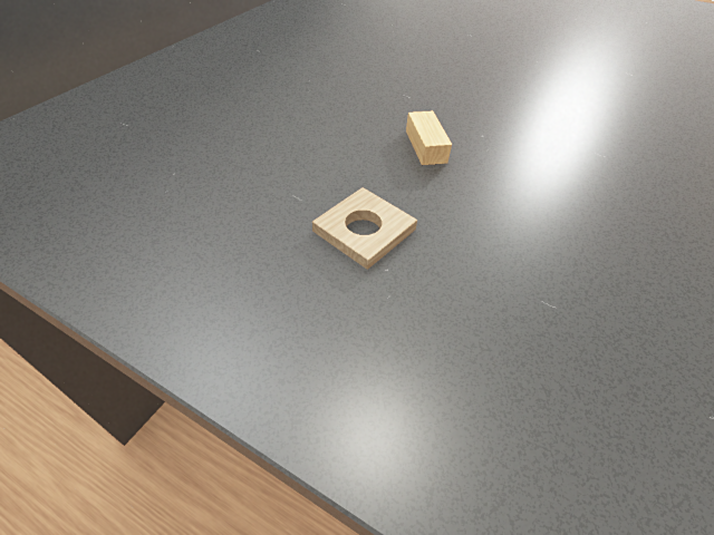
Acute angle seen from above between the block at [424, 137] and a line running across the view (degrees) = 80
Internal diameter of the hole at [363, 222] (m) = 0.03
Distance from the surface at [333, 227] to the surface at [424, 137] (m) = 0.14
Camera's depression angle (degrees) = 49
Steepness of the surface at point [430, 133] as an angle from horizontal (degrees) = 0
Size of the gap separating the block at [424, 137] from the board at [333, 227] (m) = 0.08
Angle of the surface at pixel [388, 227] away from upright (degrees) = 90
